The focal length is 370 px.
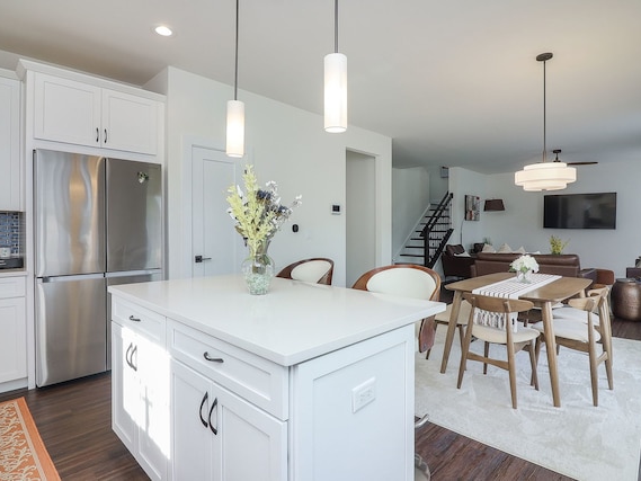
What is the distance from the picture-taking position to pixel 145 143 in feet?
10.9

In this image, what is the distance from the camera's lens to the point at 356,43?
2869 mm

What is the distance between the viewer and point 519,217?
9600 mm

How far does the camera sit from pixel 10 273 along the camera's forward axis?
9.05 feet

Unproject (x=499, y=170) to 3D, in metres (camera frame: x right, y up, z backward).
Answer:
(4.54, 1.77, -9.33)

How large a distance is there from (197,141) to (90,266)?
1.41 metres

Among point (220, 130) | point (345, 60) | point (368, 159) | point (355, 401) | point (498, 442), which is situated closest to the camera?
point (355, 401)

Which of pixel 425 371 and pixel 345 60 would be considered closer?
pixel 345 60

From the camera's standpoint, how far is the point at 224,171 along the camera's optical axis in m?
3.72

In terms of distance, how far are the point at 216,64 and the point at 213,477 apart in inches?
124

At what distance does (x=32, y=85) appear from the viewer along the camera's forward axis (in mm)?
2774

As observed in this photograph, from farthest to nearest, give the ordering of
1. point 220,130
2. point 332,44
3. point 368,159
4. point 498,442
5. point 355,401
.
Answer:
1. point 368,159
2. point 220,130
3. point 332,44
4. point 498,442
5. point 355,401

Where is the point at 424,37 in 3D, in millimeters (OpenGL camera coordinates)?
(784, 1531, -2793)

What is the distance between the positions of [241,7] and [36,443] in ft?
9.51

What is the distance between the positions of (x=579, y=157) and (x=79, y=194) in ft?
28.3

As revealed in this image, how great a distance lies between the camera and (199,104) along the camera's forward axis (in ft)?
11.7

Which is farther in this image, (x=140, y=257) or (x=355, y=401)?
(x=140, y=257)

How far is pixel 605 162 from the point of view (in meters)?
8.27

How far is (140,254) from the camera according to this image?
10.5 ft

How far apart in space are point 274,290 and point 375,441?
3.16ft

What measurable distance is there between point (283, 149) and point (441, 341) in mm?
2745

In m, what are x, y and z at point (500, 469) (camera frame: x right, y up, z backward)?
(0.92, -1.17, -1.89)

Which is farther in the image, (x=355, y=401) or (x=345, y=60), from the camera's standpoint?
(x=345, y=60)
